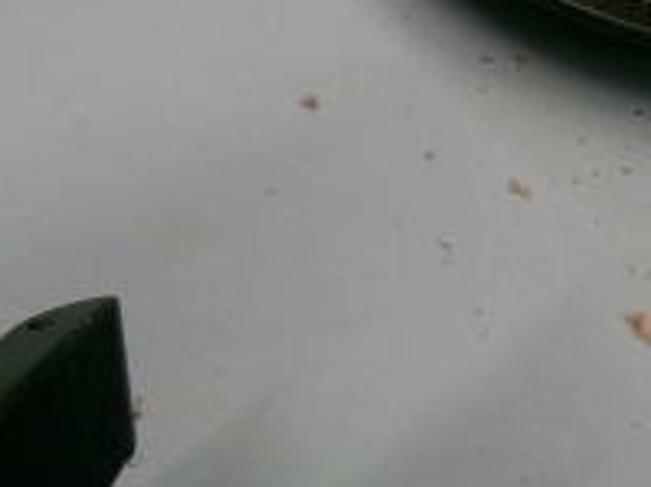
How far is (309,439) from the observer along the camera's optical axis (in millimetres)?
124

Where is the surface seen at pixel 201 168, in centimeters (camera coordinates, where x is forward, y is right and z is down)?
(16.1, -2.7, -1.6)

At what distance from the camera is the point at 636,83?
0.184 m

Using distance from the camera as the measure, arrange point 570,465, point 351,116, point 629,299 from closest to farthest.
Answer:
point 570,465
point 629,299
point 351,116

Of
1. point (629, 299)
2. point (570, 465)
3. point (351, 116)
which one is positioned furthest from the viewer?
point (351, 116)

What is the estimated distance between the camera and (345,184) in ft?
0.523

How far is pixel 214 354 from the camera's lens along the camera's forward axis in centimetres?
13.3

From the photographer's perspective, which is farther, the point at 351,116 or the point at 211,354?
the point at 351,116

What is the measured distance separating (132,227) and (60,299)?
0.021 metres

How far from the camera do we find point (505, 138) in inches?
6.69

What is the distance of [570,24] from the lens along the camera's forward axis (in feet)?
0.649

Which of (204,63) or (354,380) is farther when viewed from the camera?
(204,63)

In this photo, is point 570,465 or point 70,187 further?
point 70,187

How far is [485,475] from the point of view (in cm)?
12.0

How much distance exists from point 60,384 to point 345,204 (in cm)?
9.0

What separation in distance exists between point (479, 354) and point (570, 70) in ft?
0.302

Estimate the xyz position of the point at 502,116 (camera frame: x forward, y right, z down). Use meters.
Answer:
(0.175, 0.044, -0.031)

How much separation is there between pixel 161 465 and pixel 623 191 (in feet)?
0.381

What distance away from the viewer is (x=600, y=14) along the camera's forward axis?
0.533ft

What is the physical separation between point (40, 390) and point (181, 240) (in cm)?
7.8

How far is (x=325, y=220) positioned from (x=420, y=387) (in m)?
0.043

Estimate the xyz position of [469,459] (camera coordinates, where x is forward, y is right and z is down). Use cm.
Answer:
(12.2, 2.5, 3.8)

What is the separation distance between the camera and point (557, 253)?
15.0 cm
